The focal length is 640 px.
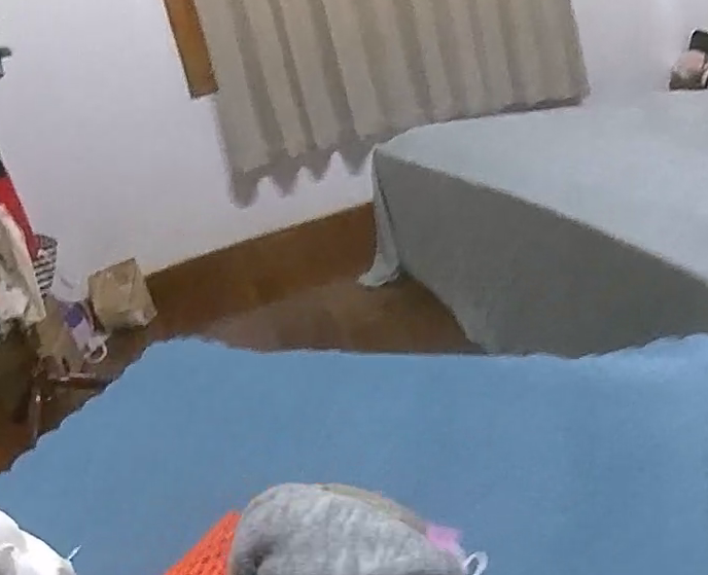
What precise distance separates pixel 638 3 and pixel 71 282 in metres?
2.920

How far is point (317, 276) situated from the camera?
251.4cm

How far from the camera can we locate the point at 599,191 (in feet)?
3.563

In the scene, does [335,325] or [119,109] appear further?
[119,109]

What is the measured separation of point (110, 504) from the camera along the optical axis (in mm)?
439

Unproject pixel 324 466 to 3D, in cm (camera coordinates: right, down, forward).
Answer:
(-2.0, 12.1, 41.7)

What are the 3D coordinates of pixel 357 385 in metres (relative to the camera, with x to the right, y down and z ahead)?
(0.003, 0.080, 0.512)

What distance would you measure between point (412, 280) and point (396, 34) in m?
1.060

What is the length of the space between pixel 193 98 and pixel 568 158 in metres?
1.571

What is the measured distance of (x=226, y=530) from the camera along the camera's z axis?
0.340 m

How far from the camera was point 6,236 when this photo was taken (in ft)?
5.222

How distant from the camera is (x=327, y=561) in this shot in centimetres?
9.8

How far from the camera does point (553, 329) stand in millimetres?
1215

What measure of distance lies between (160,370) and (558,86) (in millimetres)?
2521

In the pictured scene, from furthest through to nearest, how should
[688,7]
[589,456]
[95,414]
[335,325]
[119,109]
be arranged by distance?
1. [688,7]
2. [119,109]
3. [335,325]
4. [95,414]
5. [589,456]

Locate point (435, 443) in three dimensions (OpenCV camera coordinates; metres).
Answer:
(0.055, 0.104, 0.413)

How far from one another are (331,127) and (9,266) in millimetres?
1362

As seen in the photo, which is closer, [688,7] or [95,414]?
[95,414]

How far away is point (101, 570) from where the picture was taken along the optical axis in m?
0.366

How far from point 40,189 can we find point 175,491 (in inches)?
89.02

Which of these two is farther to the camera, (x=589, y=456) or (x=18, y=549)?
(x=589, y=456)

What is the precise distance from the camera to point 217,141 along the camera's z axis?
246.1 centimetres

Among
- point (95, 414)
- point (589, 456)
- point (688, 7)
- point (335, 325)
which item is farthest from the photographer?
point (688, 7)
